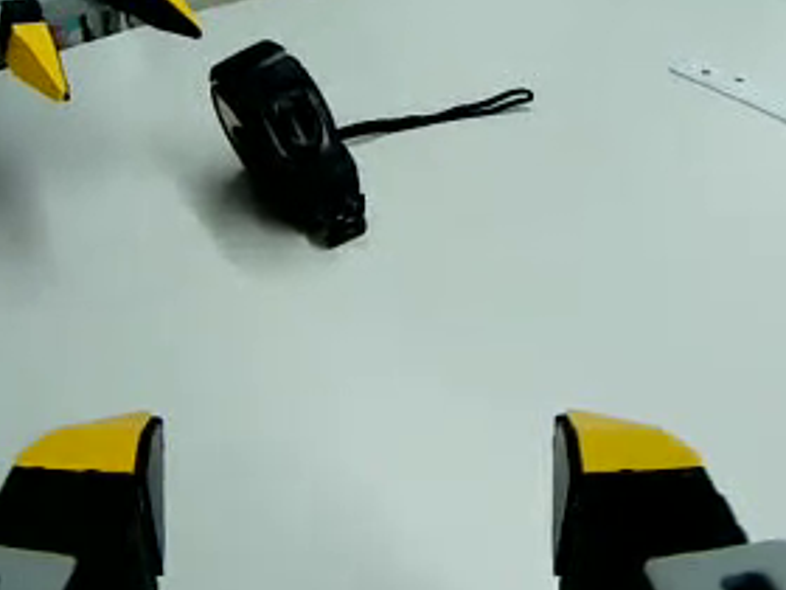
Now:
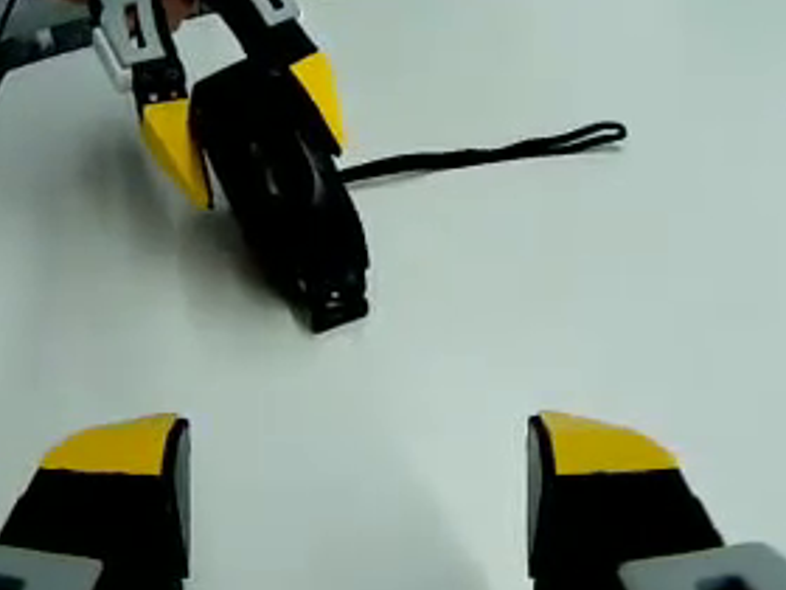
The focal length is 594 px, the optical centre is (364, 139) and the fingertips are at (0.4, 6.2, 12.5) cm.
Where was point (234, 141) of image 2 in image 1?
[255, 117]
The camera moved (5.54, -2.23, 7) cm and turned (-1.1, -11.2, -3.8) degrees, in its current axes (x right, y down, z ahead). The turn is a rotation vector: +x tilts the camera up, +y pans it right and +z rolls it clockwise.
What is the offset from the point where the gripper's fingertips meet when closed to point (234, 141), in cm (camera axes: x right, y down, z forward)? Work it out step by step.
In image 1: (255, 117)
Lens distortion: small
Without the rotation = (255, 117) rotated by (1.1, 11.2, 3.8) degrees = (374, 103)
Parallax in x = 374 - 234 = 140 px
Pixels from centre = 374 - 364 = 10 px
Depth = (focal length * move right - pixels from centre * move ahead) / parallax = (594 * 5.54 - 10 * 7) / 140 = (3290.76 - 70) / 140 = 3220.76 / 140 = 23.0 cm
Right of the camera = (x - centre x) * depth / focal length = (234 - 364) * 23.0 / 594 = -5.0 cm
Down from the camera = (y - centre y) * depth / focal length = (141 - 139) * 23.0 / 594 = 0.1 cm
Offset = (right, down, depth) - fingertips = (-5.0, 0.1, 23.0) - (0.4, 6.2, 12.5) = (-5.4, -6.1, 10.5) cm
If I closed now, would that point be between the fingertips? no
